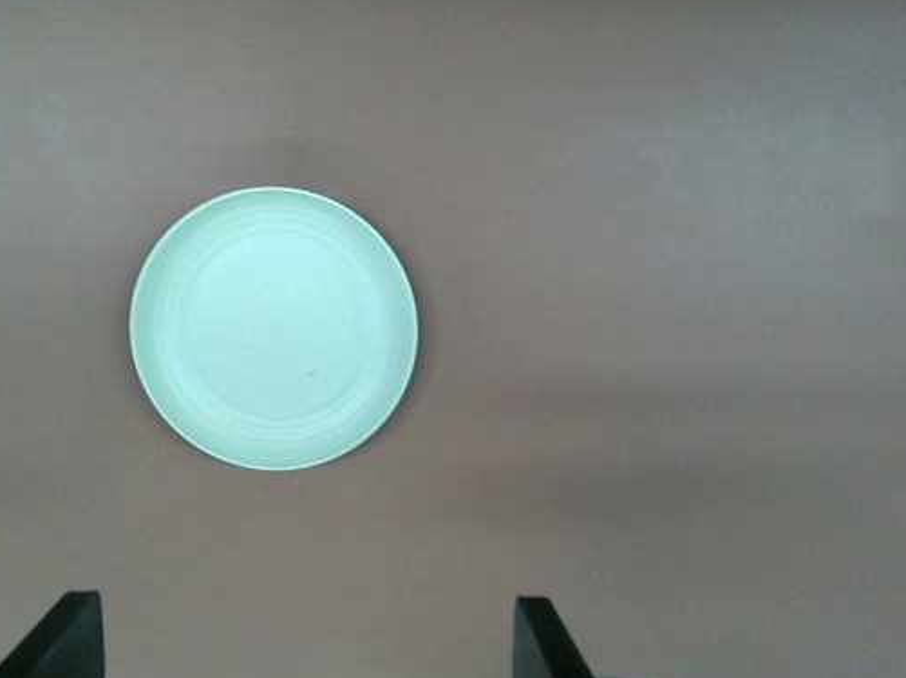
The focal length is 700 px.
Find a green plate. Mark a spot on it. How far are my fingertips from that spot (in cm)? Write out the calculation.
Where the fingertips would meet: at (314, 611), depth: about 16.4 cm
Green plate: at (273, 308), depth: about 56.4 cm
Forward = object depth - fingertip depth = 56.4 - 16.4 = 40.0 cm
Right of the fingertips: about -5.9 cm
Down from the fingertips: about -9.9 cm
Straight-line distance = sqrt(forward^2 + right^2 + down^2) = sqrt(40.0^2 + (-5.9)^2 + (-9.9)^2) = 41.6 cm
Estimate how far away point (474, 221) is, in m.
0.56
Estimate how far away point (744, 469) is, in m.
0.60
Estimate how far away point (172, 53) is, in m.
0.54
